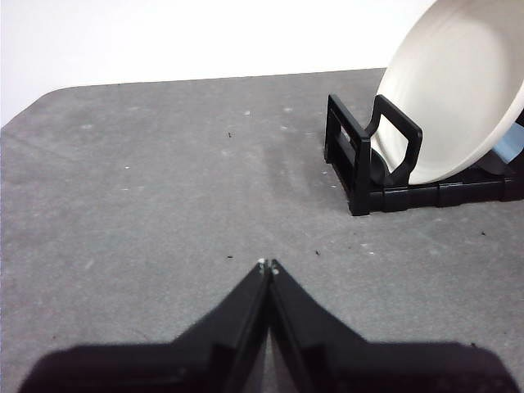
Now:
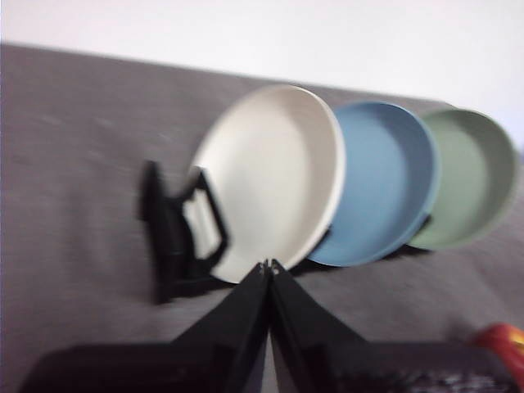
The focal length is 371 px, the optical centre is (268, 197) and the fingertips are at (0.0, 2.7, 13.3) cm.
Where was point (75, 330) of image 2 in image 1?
[283, 228]
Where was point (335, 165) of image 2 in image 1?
out of view
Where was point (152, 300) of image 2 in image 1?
[349, 212]
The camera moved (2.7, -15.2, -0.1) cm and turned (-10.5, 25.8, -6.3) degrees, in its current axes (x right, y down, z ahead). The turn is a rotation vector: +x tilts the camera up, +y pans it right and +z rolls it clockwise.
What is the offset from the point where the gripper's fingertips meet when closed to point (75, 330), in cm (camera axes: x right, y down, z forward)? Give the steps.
In image 1: (283, 228)
Lens distortion: small
With the camera's turn undone = (283, 228) rotated by (10.5, -25.8, 6.3) degrees = (107, 150)
Shift in y = 150 - 330 = -180 px
Pixels from centre = 150 - 197 = -47 px
Depth = (focal length * move down - pixels from centre * move ahead) / shift = (371 * (-15.2) - (-47) * (-0.1)) / (-180) = (-5639.2 - 4.7) / (-180) = -5643.9 / (-180) = 31.4 cm
Right of the camera: about -16.2 cm
Down from the camera: about 11.2 cm
From the fingertips = (right, down, depth) - fingertips = (-16.2, 11.2, 31.4) - (0.0, 2.7, 13.3) = (-16.2, 8.5, 18.1) cm
If I closed now, would that point be between the fingertips? no
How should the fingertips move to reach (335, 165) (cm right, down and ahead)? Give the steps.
In image 1: out of view, so can't triangulate
Depth: about 32.0 cm
Right of the camera = (x - centre x) * depth / focal length = (335 - 268) * 32.0 / 371 = 5.8 cm
Down from the camera = (y - centre y) * depth / focal length = (165 - 197) * 32.0 / 371 = -2.8 cm
From the fingertips = (right, down, depth) - fingertips = (5.8, -2.8, 32.0) - (0.0, 2.7, 13.3) = (5.8, -5.5, 18.7) cm
If I closed now, would that point be between the fingertips? no
